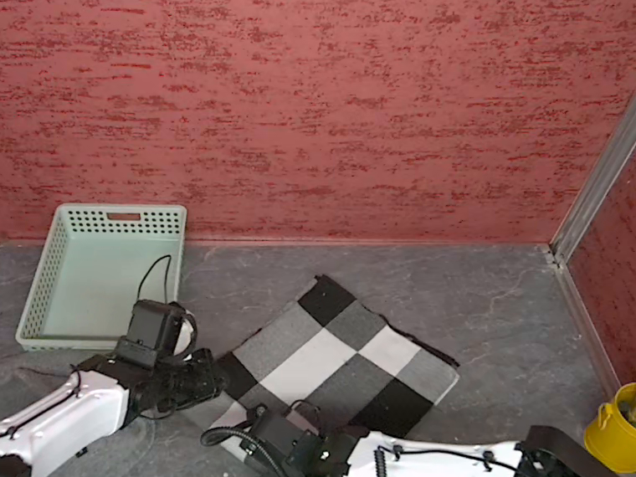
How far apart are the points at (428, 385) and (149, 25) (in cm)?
72.6
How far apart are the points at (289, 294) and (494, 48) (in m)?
0.530
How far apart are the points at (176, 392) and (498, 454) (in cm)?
40.6
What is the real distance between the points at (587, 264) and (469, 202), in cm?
27.5
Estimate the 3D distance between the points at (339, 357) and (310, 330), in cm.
7.7
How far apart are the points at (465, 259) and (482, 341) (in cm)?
21.1
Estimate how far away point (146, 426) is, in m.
0.935
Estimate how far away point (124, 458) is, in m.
0.922
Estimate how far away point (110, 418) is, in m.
0.628
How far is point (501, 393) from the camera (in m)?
1.030
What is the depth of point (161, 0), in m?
0.878
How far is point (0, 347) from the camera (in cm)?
107.5
